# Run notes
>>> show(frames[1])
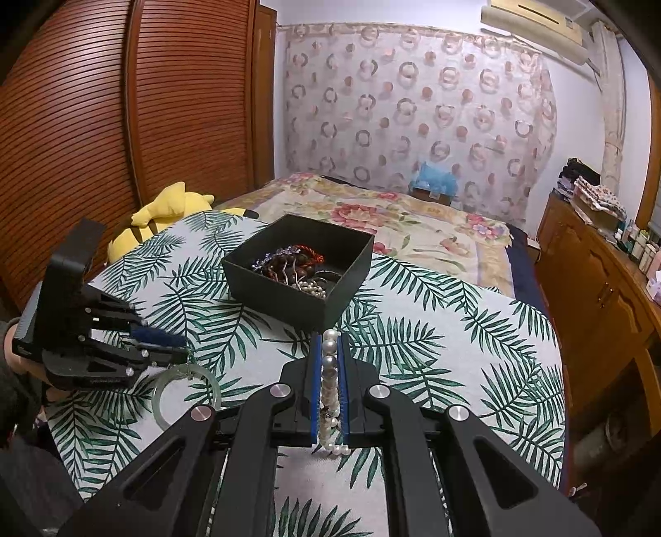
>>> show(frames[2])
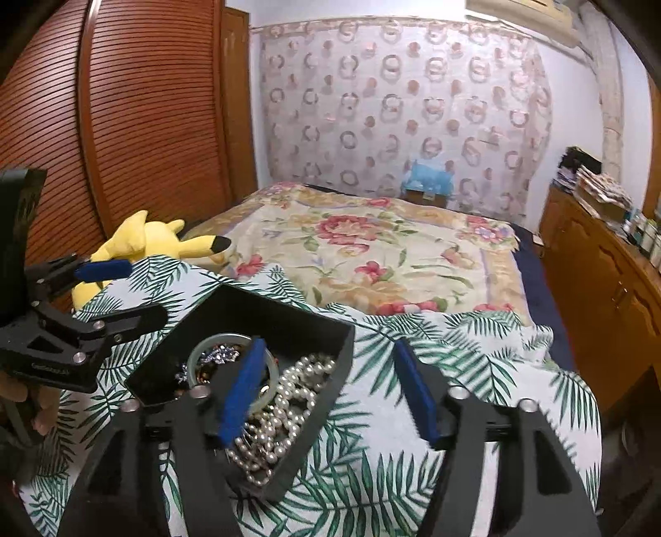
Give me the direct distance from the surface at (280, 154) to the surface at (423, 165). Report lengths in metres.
1.222
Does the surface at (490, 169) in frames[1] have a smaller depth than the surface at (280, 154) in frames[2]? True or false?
True.
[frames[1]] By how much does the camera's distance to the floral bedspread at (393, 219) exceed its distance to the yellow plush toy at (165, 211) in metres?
0.506
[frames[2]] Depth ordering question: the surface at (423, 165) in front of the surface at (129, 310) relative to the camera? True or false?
False.
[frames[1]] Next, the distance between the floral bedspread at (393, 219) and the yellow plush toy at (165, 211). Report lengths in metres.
0.953
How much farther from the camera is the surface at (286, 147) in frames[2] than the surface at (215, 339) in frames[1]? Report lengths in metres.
1.746
